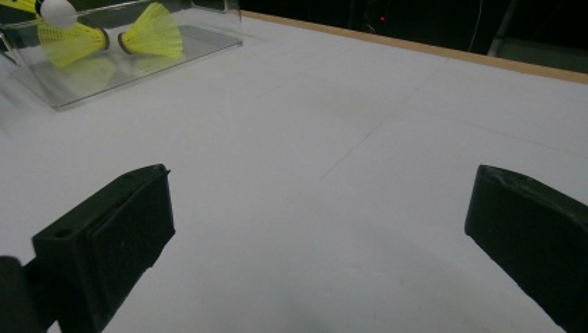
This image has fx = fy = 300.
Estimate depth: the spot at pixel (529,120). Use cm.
26.6
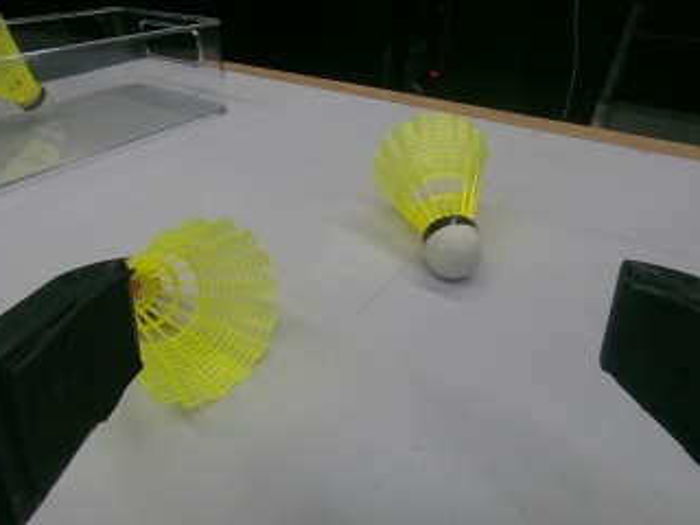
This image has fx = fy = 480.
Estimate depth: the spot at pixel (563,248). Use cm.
26.2
